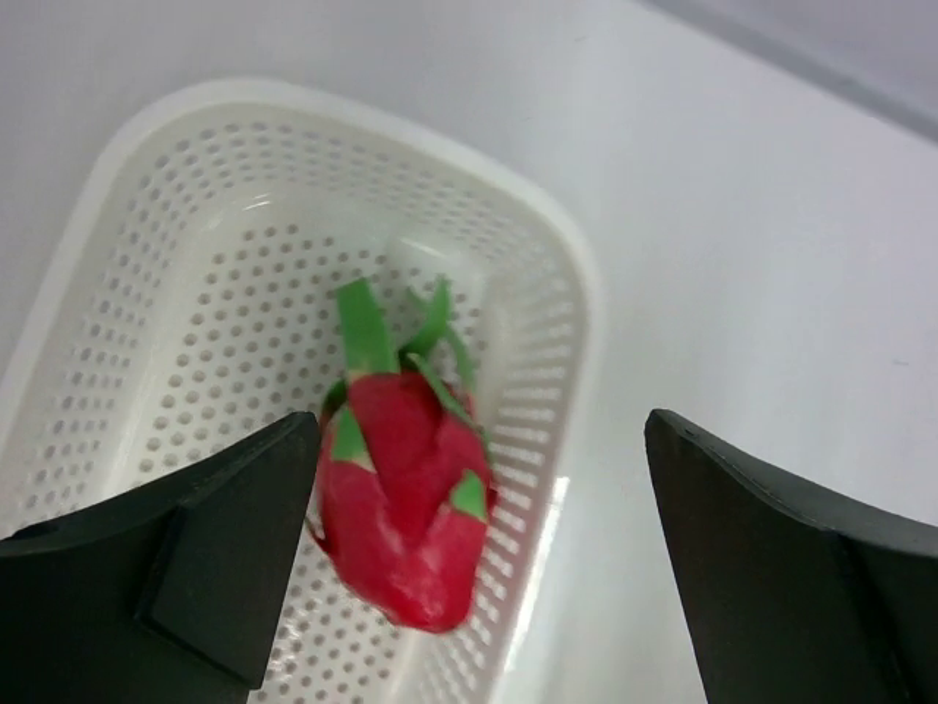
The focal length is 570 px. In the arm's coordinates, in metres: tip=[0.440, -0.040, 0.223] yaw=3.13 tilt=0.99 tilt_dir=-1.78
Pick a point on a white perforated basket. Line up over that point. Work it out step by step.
White perforated basket: pixel (183, 326)
Going straight down, the gripper lands at: (410, 416)
Offset right in the picture ≈ -0.116 m
Offset up in the picture ≈ 0.049 m
Picture right, in the arm's axes = (cos(yaw), sin(yaw)) = (cos(3.13), sin(3.13)) = (-1.000, 0.012)
Picture up, in the arm's axes = (-sin(yaw), cos(yaw)) = (-0.012, -1.000)
Move = offset right × picture right + offset up × picture up = -0.116 × (-1.000, 0.012) + 0.049 × (-0.012, -1.000) = (0.115, -0.050) m
Target = tip + move = (0.440, -0.040) + (0.115, -0.050) = (0.555, -0.090) m
Distance to move = √(0.115² + (-0.050)²) = 0.125 m
Already lined up (within 0.02 m)? 0.125 ≥ 0.02, so no
